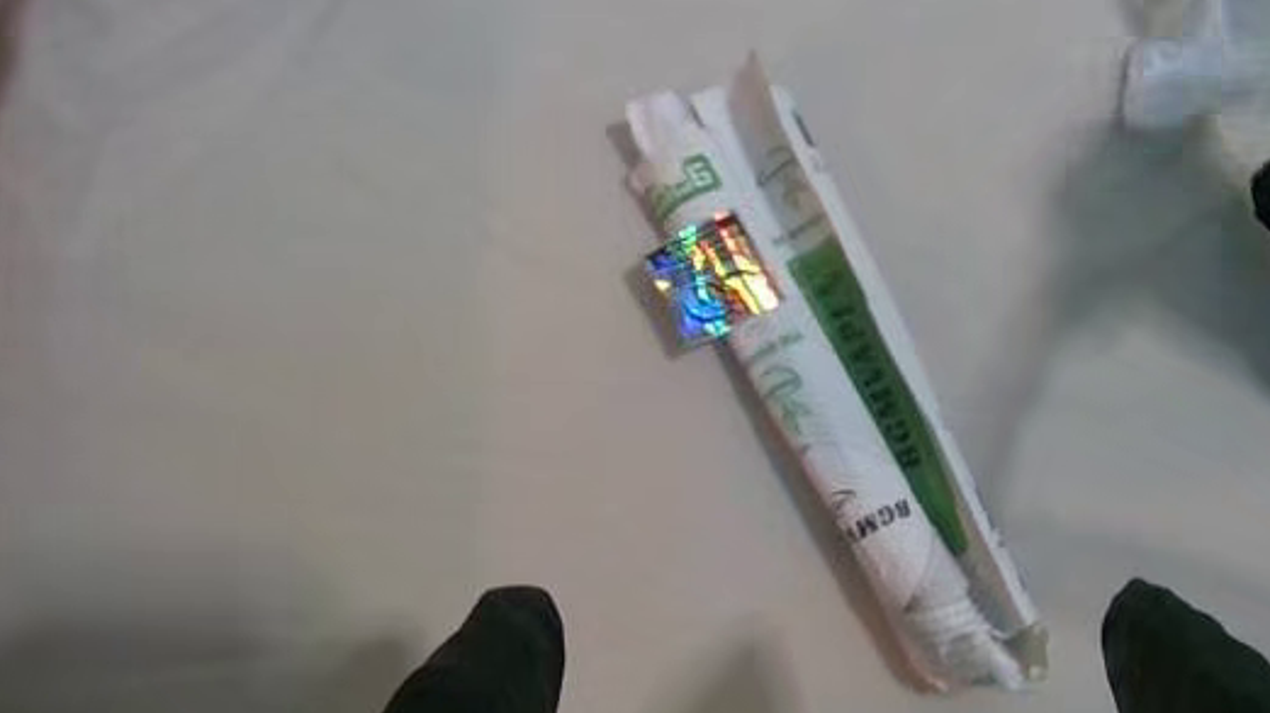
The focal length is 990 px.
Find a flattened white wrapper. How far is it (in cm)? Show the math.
Pixel: (821, 368)
Edges: (666, 94), (968, 688)
Size in pixels = sqrt((968 - 666)^2 + (688 - 94)^2) = 666 px
True size ≈ 13.6 cm
Distance from the camera = focal length * true size / size in pixels = 990 * 13.6 / 666 = 20.2 cm
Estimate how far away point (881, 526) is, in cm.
18.5
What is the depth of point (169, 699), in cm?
15.5
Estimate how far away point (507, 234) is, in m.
0.19
